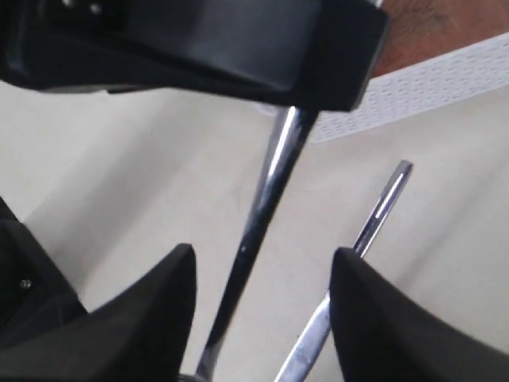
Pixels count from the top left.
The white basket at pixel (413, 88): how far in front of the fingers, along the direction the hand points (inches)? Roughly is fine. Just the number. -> 6
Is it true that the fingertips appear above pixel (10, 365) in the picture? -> Yes
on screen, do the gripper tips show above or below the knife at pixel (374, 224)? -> Below
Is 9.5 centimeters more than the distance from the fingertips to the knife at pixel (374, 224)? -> No
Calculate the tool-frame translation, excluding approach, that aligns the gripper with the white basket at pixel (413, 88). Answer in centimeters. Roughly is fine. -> right by 11, then up by 4
